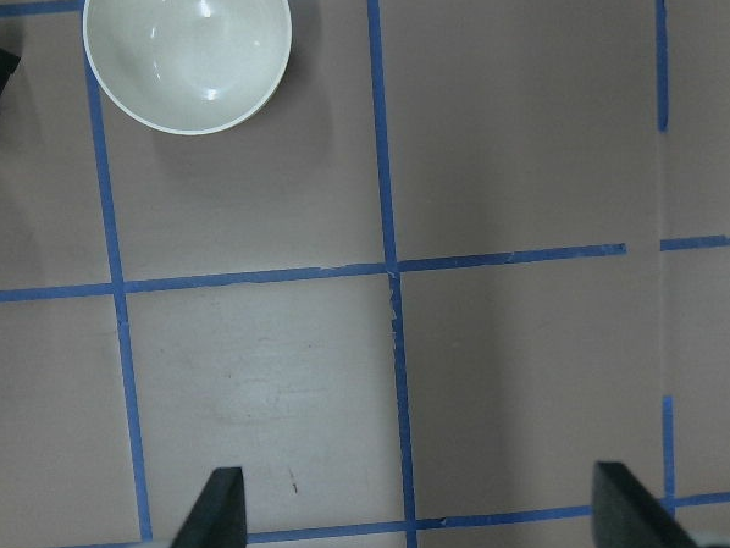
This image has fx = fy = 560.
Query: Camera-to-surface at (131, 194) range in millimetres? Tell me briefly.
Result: Roughly 489 millimeters from the viewpoint.
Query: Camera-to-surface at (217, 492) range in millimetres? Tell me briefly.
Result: Roughly 131 millimeters from the viewpoint.
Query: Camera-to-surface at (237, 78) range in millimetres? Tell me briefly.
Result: Roughly 480 millimeters from the viewpoint.
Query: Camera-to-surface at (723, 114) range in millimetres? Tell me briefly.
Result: Roughly 482 millimeters from the viewpoint.
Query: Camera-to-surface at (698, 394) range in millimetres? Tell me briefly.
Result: Roughly 510 millimeters from the viewpoint.
